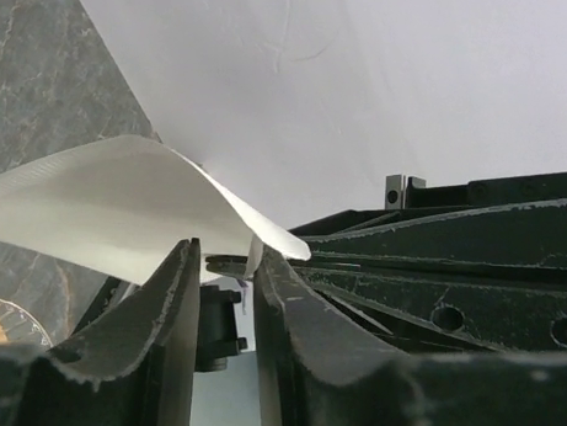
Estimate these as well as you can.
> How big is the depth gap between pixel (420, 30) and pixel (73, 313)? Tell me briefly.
The depth gap between pixel (73, 313) and the farther pixel (420, 30) is 4.3 in.
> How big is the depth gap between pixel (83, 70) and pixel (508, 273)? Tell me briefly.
The depth gap between pixel (508, 273) and the farther pixel (83, 70) is 18.0 in.
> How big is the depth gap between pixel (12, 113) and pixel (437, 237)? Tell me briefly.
The depth gap between pixel (437, 237) and the farther pixel (12, 113) is 13.4 in.
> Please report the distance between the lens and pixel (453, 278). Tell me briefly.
In camera coordinates, pixel (453, 278) has a depth of 7.1 in.
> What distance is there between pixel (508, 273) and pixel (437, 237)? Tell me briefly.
In the real scene, pixel (508, 273) and pixel (437, 237) are separated by 0.9 in, point to point.
